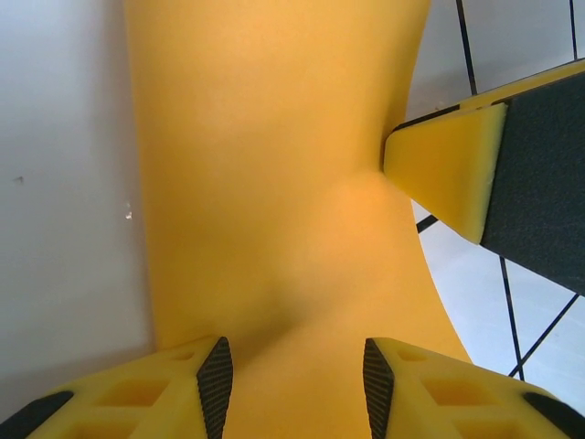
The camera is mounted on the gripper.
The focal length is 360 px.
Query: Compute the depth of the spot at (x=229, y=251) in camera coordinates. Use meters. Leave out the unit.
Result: 0.094
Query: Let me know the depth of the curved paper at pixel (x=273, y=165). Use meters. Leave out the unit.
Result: 0.099
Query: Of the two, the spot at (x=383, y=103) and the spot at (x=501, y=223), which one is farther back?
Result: spot at (x=383, y=103)
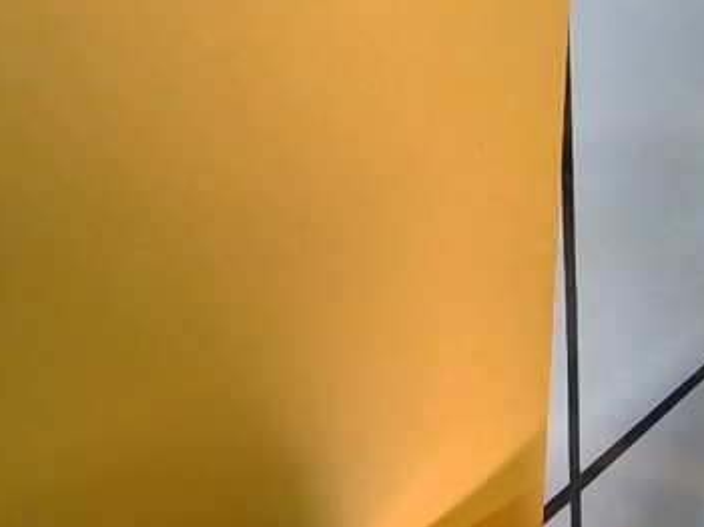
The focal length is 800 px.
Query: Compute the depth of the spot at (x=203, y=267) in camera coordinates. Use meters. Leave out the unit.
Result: 0.079
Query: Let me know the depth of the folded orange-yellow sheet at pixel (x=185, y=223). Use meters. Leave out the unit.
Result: 0.077
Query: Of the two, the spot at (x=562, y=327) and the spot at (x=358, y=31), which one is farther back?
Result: spot at (x=562, y=327)
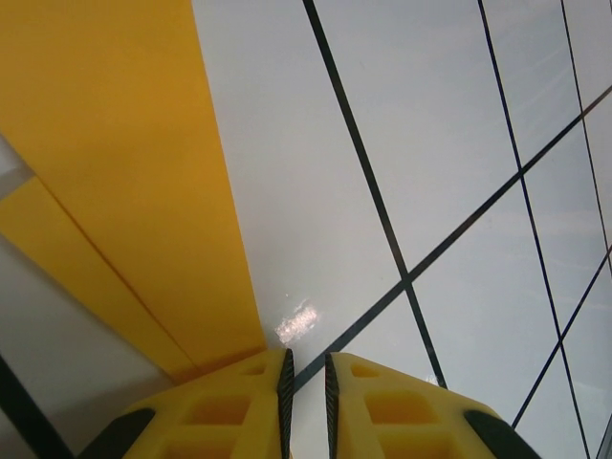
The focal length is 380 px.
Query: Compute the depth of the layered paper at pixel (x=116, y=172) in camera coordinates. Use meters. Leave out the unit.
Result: 0.074
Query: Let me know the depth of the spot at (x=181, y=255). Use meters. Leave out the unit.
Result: 0.081
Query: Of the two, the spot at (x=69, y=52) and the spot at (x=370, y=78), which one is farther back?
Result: spot at (x=370, y=78)
